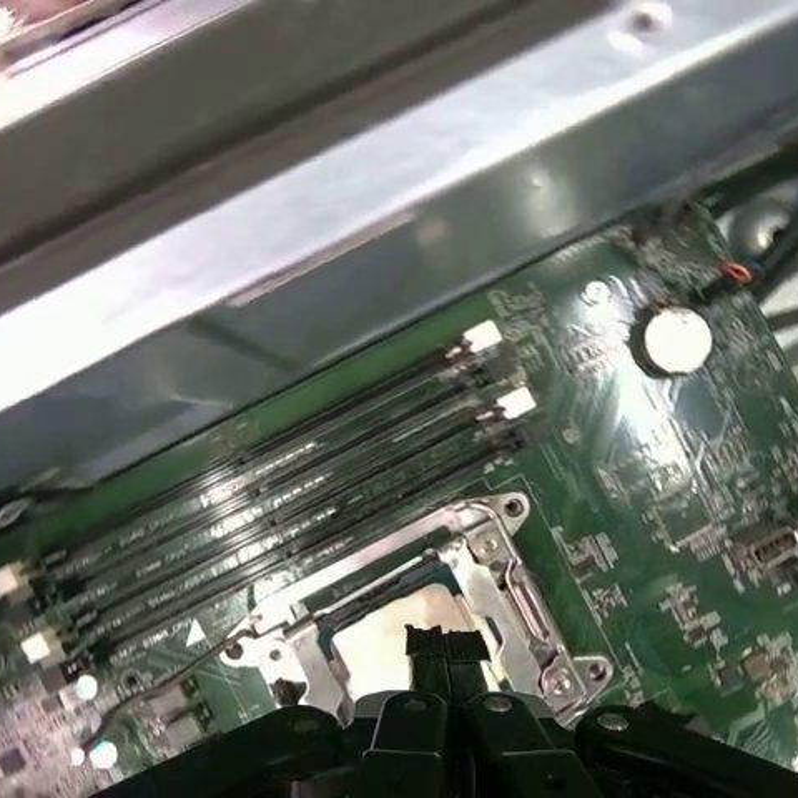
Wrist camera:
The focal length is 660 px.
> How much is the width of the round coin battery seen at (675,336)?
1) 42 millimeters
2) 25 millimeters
2) 25 millimeters
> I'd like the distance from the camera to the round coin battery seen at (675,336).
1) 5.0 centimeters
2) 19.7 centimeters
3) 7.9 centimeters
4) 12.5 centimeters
2) 19.7 centimeters
